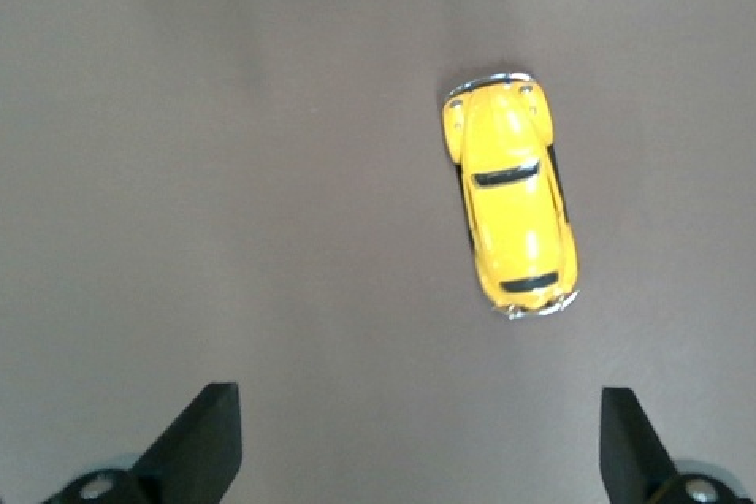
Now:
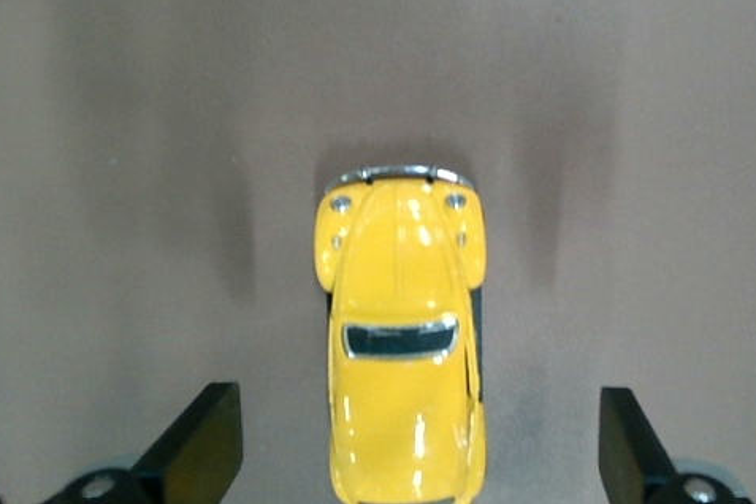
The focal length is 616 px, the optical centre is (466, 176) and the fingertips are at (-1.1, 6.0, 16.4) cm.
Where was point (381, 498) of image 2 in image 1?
[512, 276]
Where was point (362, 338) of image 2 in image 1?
[484, 178]
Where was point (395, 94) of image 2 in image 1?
[476, 33]
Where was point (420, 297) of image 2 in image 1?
[514, 149]
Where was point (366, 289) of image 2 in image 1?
[481, 150]
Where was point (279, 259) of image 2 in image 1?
[422, 152]
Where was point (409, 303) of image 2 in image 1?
[508, 154]
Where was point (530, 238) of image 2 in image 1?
[581, 109]
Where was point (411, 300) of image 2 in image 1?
[509, 152]
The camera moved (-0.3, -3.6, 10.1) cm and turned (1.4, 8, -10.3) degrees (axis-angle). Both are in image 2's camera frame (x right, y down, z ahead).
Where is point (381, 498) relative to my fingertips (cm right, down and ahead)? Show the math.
In image 1: (512, 276)
Lens distortion: small
Without the rotation = (512, 276) rotated by (-1.4, -8, 10.3) degrees = (406, 291)
Shift in y = 291 - 498 = -207 px
Pixels from centre = 291 - 176 = 115 px
Depth = (focal length × move down - pixels from centre × move ahead) / shift = (616 × (-3.6) - 115 × 10.1) / (-207) = (-2217.6 - 1161.5) / (-207) = -3379.1 / (-207) = 16.3 cm
Right of the camera = (x - centre x) × depth / focal length = (381 - 466) × 16.3 / 616 = -2.2 cm
Down from the camera = (y - centre y) × depth / focal length = (498 - 176) × 16.3 / 616 = 8.5 cm
Offset = (right, down, depth) - fingertips = (-2.2, 8.5, 16.3) - (-1.1, 6.0, 16.4) = (-1.1, 2.5, -0.1) cm
Between the fingers? no
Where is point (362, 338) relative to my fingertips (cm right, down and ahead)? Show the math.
In image 1: (484, 178)
Lens distortion: small
Without the rotation = (484, 178) rotated by (-1.4, -8, 10.3) degrees = (396, 189)
Shift in y = 189 - 338 = -149 px
Pixels from centre = 189 - 176 = 13 px
Depth = (focal length × move down - pixels from centre × move ahead) / shift = (616 × (-3.6) - 13 × 10.1) / (-149) = (-2217.6 - 131.3) / (-149) = -2348.9 / (-149) = 15.8 cm
Right of the camera = (x - centre x) × depth / focal length = (362 - 466) × 15.8 / 616 = -2.7 cm
Down from the camera = (y - centre y) × depth / focal length = (338 - 176) × 15.8 / 616 = 4.2 cm
Offset = (right, down, depth) - fingertips = (-2.7, 4.2, 15.8) - (-1.1, 6.0, 16.4) = (-1.6, -1.8, -0.6) cm
Between the fingers? no
